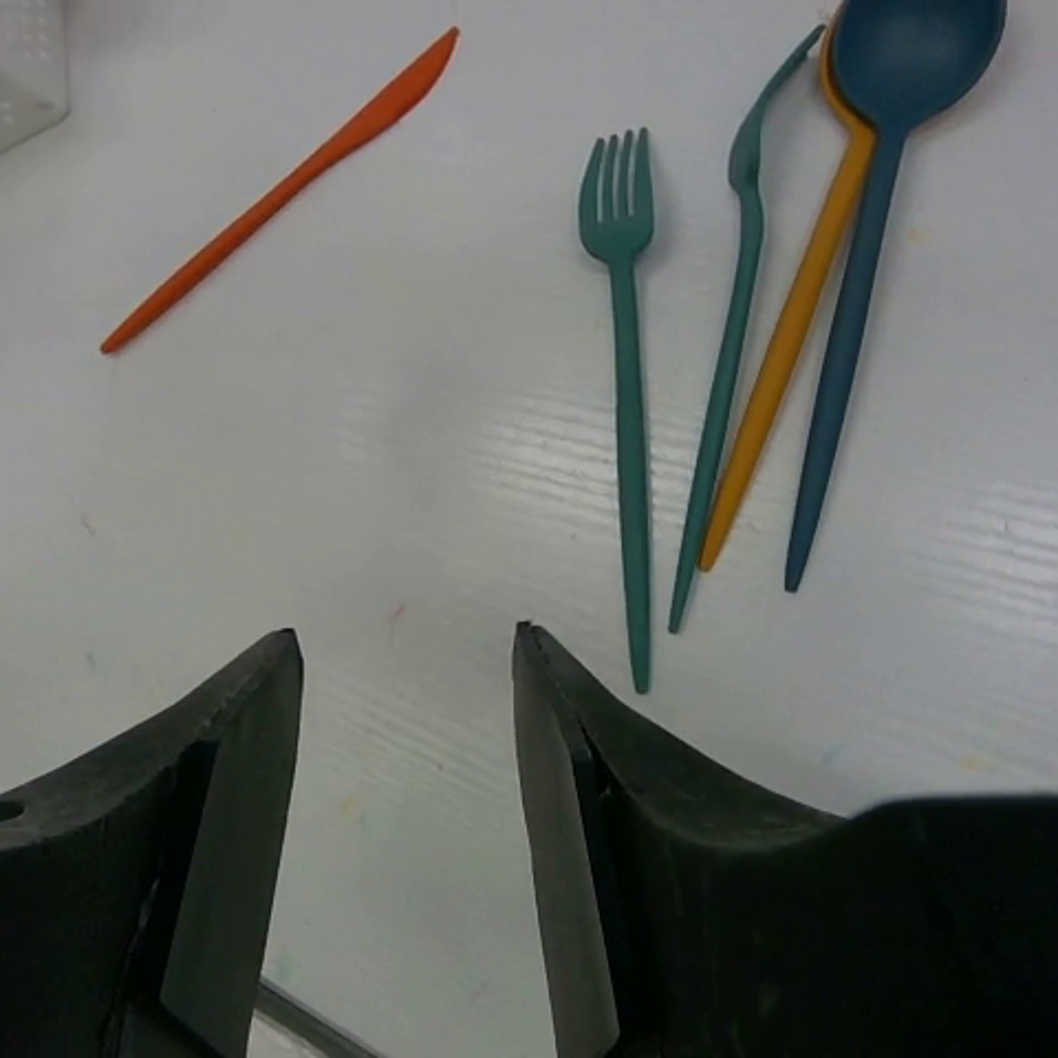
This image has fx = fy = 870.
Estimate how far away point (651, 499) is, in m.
0.263
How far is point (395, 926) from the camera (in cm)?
28.4
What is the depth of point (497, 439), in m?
0.288
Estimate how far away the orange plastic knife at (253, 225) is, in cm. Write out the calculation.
Actual span ≈ 18.2 cm
Opposite edges: (110, 353), (453, 49)
Span in pixels = √((453 − 110)² + (353 − 49)²) = 458 px
Depth = focal length × actual span / span in pixels = 870 × 18.2 / 458 = 34.6 cm
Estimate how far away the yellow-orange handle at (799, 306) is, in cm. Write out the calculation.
Actual span ≈ 13.1 cm
Opposite edges: (703, 567), (866, 129)
Span in pixels = √((866 − 703)² + (567 − 129)²) = 467 px
Depth = focal length × actual span / span in pixels = 870 × 13.1 / 467 = 24.4 cm
